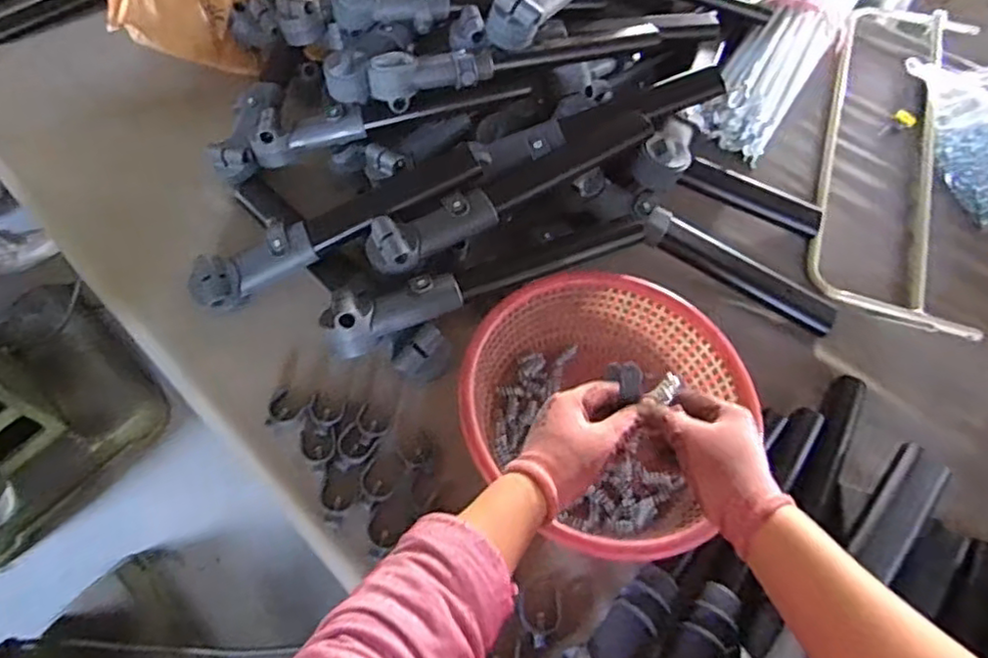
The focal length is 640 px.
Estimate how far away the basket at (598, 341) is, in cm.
71.1
